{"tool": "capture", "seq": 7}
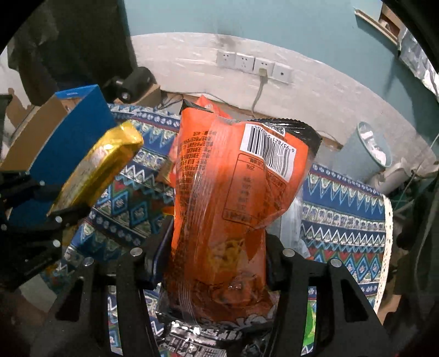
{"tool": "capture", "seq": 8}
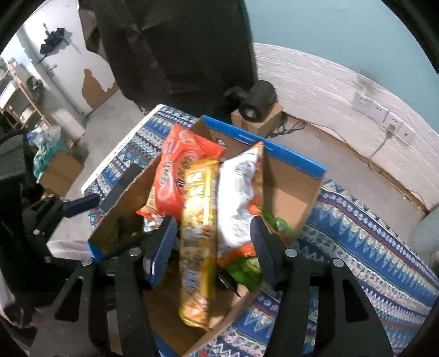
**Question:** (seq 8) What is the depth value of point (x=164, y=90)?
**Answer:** 52.5 centimeters

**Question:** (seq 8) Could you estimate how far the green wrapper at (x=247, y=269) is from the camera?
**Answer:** 18.5 centimeters

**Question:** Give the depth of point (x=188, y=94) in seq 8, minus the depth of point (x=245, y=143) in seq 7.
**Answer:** 49.3 centimeters

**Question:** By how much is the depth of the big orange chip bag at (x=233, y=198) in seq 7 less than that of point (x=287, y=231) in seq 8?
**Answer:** 15.5 centimeters

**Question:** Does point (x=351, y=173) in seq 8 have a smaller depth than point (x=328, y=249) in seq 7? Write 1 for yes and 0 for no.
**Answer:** 0

